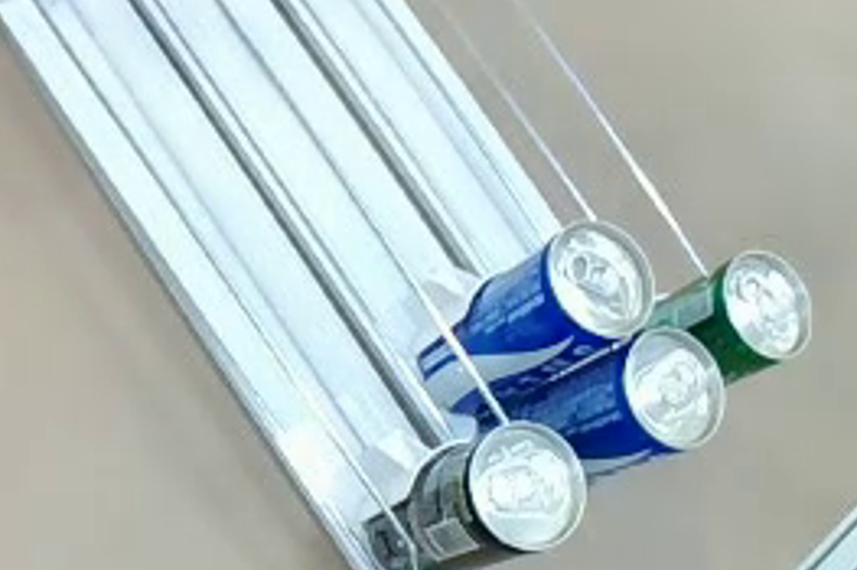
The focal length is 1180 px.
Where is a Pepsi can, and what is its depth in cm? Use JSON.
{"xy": [562, 307], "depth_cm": 47.0}
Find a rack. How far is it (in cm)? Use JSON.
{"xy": [272, 122], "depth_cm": 59.4}
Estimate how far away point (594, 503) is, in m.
0.62
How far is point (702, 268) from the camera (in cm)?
68.3
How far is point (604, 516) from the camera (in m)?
0.62
